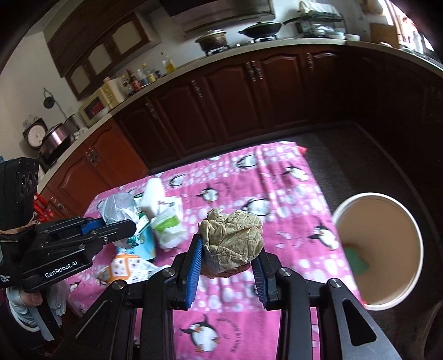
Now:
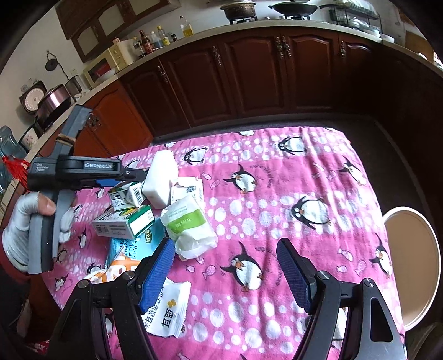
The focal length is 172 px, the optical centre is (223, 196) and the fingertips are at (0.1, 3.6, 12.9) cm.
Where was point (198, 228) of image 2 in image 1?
[174, 227]
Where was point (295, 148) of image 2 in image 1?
[248, 164]
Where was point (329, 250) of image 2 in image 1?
[270, 233]
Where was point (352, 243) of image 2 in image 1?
[290, 226]
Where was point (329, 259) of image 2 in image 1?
[270, 239]
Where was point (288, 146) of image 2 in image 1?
[244, 163]
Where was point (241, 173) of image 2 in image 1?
[207, 189]
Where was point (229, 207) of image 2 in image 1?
[199, 213]
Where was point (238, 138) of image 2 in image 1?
[208, 163]
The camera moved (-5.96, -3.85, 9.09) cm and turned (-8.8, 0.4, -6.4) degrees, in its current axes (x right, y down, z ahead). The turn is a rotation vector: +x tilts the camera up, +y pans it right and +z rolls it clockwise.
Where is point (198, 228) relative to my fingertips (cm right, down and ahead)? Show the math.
In image 1: (174, 227)
Lens distortion: small
With the camera's turn undone = (174, 227) rotated by (8.8, -0.4, 6.4) degrees = (172, 195)
Parallax in y = 195 - 228 = -33 px
Pixels from centre = 195 - 196 = -1 px
Depth = (focal length * move down - pixels from centre * move ahead) / parallax = (172 * (-3.85) - (-1) * 9.09) / (-33) = (-662.2 - (-9.09)) / (-33) = -653.11 / (-33) = 19.8 cm
Right of the camera = (x - centre x) * depth / focal length = (198 - 223) * 19.8 / 172 = -2.9 cm
Down from the camera = (y - centre y) * depth / focal length = (228 - 196) * 19.8 / 172 = 3.7 cm
Offset = (right, down, depth) - fingertips = (-2.9, 3.7, 19.8) - (0.1, 3.6, 12.9) = (-3.0, 0.1, 6.9) cm
Between the fingers? no
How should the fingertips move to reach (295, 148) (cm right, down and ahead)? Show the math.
In image 1: (248, 164)
Lens distortion: too large to triangulate
Depth by eye ≈ 27.0 cm
Right of the camera ≈ 12.5 cm
Down from the camera ≈ -8.2 cm
Offset = (right, down, depth) - fingertips = (12.5, -8.2, 27.0) - (0.1, 3.6, 12.9) = (12.4, -11.8, 14.1) cm
Between the fingers? no
